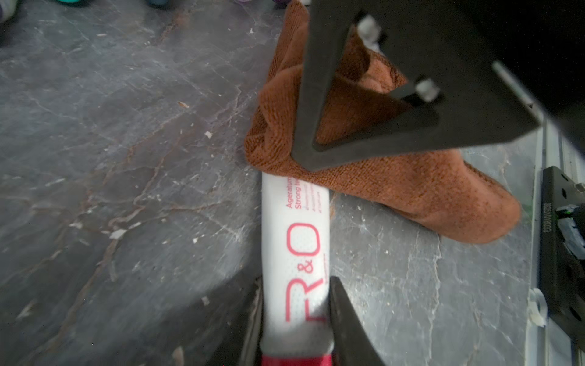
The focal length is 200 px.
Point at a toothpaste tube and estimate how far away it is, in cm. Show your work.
Position in the image: (294, 241)
Opposite edges: (262, 269), (329, 269)
Size in pixels = 329 − 262 = 67 px
True size ≈ 2.9 cm
Depth = focal length × true size / size in pixels = 200 × 2.9 / 67 = 8.7 cm
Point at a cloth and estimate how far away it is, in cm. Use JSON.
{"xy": [395, 190], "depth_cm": 10.5}
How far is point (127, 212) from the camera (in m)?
0.094
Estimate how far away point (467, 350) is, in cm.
12.1
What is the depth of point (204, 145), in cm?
12.1
